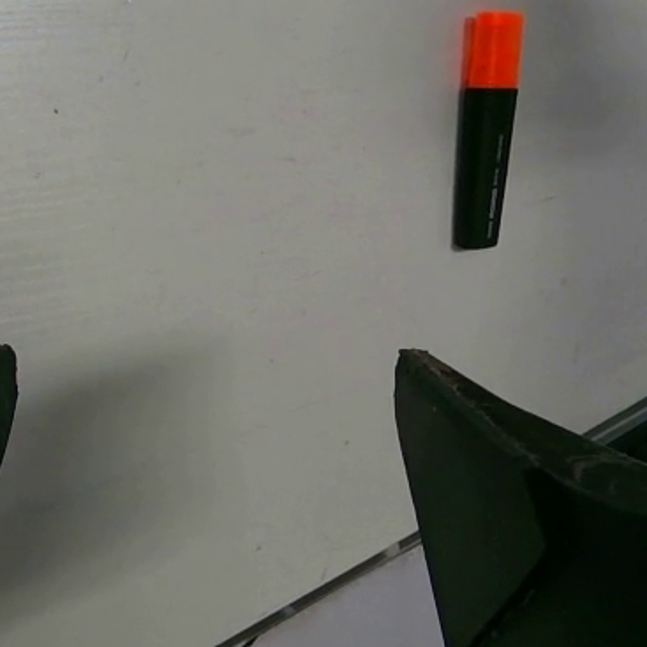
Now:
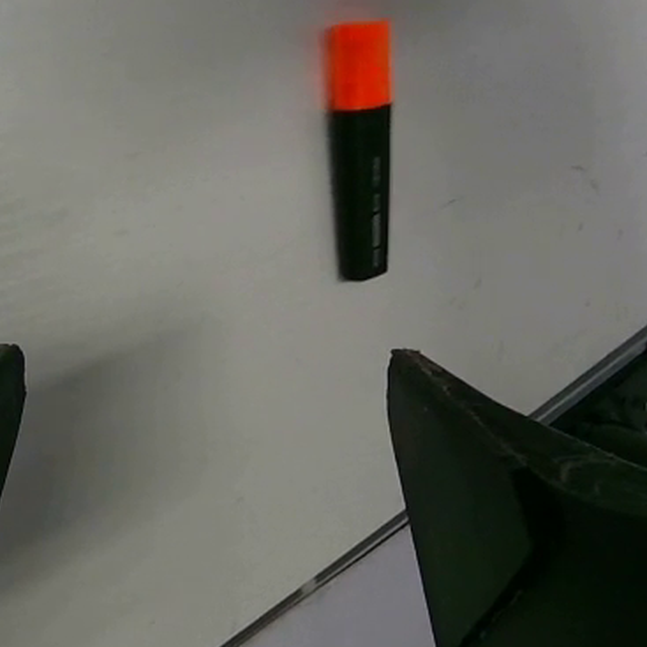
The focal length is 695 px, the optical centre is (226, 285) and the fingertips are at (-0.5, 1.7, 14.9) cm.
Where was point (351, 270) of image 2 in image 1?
[466, 239]
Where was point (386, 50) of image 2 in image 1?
[518, 40]
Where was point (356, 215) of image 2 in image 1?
[477, 187]
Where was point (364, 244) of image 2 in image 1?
[481, 215]
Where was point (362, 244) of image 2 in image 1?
[479, 214]
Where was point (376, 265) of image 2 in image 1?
[489, 236]
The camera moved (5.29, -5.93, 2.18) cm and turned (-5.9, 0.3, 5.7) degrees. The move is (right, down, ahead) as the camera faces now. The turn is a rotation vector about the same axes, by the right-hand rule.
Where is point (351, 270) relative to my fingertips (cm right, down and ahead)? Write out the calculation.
Same point in image 1: (466, 239)
Lens distortion: small
Without the rotation = (466, 239) rotated by (5.9, -0.3, -5.7) degrees = (456, 143)
Disparity in y = 143 − 270 = -127 px
Pixels from centre = 143 − 285 = -142 px
Depth = (focal length × move down − pixels from centre × move ahead) / disparity = (695 × (-5.93) − (-142) × 2.18) / (-127) = (-4121.35 − (-309.56)) / (-127) = -3811.79 / (-127) = 30.0 cm
Right of the camera = (x − centre x) × depth / focal length = (351 − 226) × 30.0 / 695 = 5.4 cm
Down from the camera = (y − centre y) × depth / focal length = (270 − 285) × 30.0 / 695 = -0.6 cm
From the fingertips = (right, down, depth) − fingertips = (5.4, -0.6, 30.0) − (-0.5, 1.7, 14.9) = (5.9, -2.3, 15.1) cm
Between the fingers? no
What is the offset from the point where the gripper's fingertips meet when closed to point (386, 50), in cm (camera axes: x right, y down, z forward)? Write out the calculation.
Same point in image 1: (518, 40)
Lens distortion: small
Without the rotation = (518, 40) rotated by (5.9, -0.3, -5.7) degrees = (496, -73)
Disparity in y = -73 − 50 = -123 px
Pixels from centre = -73 − 285 = -358 px
Depth = (focal length × move down − pixels from centre × move ahead) / disparity = (695 × (-5.93) − (-358) × 2.18) / (-123) = (-4121.35 − (-780.44)) / (-123) = -3340.91 / (-123) = 27.2 cm
Right of the camera = (x − centre x) × depth / focal length = (386 − 226) × 27.2 / 695 = 6.3 cm
Down from the camera = (y − centre y) × depth / focal length = (50 − 285) × 27.2 / 695 = -9.2 cm
From the fingertips = (right, down, depth) − fingertips = (6.3, -9.2, 27.2) − (-0.5, 1.7, 14.9) = (6.8, -10.9, 12.3) cm
Between the fingers? no
